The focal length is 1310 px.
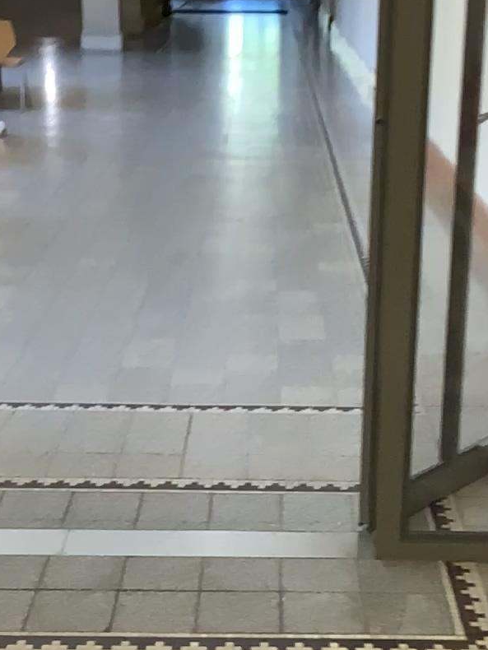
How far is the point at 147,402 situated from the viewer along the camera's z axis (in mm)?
4473

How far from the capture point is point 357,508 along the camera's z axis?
11.5 ft

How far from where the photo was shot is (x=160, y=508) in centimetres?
365

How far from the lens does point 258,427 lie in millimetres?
4270

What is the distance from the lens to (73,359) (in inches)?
190
